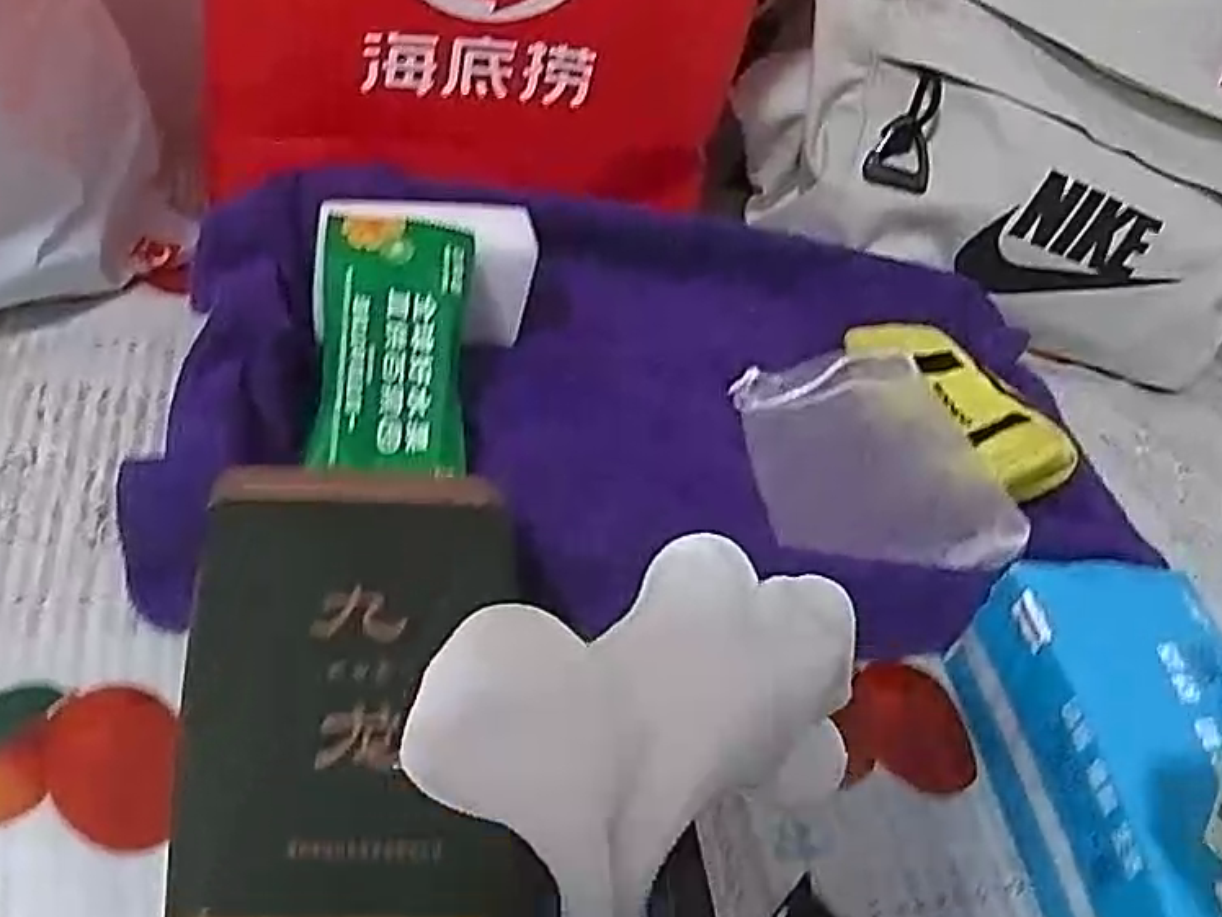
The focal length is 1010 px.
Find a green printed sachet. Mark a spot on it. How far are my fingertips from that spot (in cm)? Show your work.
Where the fingertips would meet: at (595, 854), depth ~ 13.1 cm
Green printed sachet: at (383, 371), depth ~ 32.4 cm
Ahead = object depth - fingertip depth = 32.4 - 13.1 = 19.3 cm
Right of the fingertips ~ -7.1 cm
Down from the fingertips ~ -10.8 cm
Total distance = sqrt(ahead**2 + right**2 + down**2) = sqrt(19.3**2 + (-7.1)**2 + (-10.8)**2) = 23.2 cm
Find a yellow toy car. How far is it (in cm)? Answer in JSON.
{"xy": [989, 406], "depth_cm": 39.9}
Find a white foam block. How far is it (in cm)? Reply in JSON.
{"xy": [497, 273], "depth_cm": 36.0}
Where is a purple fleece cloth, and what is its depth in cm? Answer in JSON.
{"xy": [613, 340], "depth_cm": 41.2}
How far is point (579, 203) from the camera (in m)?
0.418
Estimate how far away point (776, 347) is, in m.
0.432
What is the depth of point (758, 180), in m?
0.487
